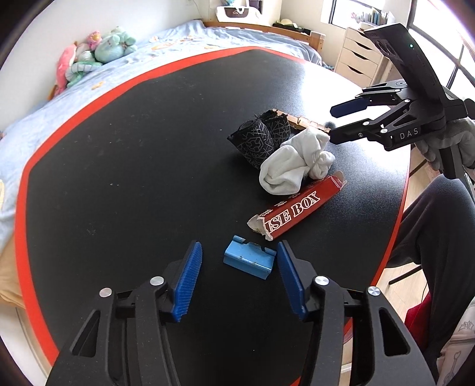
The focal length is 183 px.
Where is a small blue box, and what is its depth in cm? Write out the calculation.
Pixel: (248, 260)
Opposite edges: (226, 248), (272, 266)
Apparent size = √((272 − 226)² + (266 − 248)²) = 49 px
Physical size ≈ 3.2 cm
Distance = focal length × physical size ÷ apparent size = 183 × 3.2 ÷ 49 = 12.0 cm
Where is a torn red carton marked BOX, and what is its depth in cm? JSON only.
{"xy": [297, 212], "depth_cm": 12.5}
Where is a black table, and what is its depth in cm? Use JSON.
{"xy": [133, 166], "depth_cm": 16.0}
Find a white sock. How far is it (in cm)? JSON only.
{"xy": [294, 168], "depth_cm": 13.1}
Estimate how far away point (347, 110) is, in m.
0.19
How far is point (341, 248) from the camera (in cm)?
12.8
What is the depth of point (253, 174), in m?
0.16
